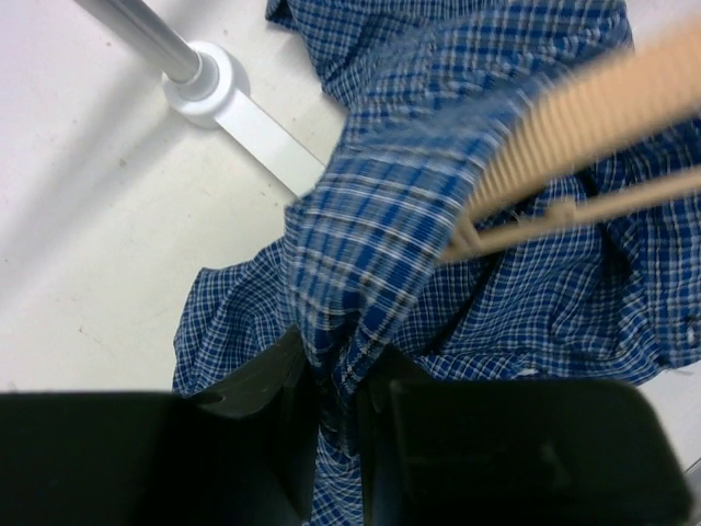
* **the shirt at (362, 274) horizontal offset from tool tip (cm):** 0.8 to the right
